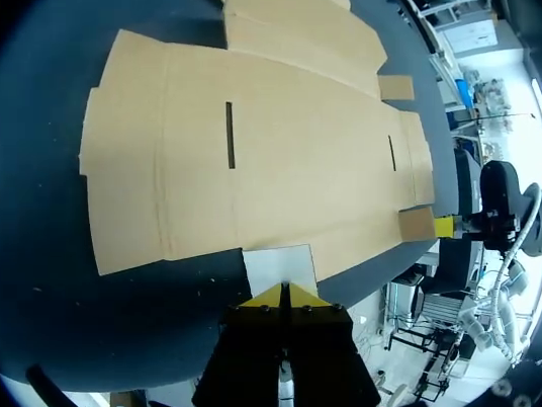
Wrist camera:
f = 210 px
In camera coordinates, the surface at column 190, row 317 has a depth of 10.8 cm.
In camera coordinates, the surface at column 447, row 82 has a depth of 96.0 cm.
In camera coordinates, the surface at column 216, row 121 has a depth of 12.1 cm.
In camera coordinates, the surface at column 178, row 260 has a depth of 10.8 cm.
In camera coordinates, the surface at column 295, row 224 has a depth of 14.7 cm.
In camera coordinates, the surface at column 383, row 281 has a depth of 20.8 cm.
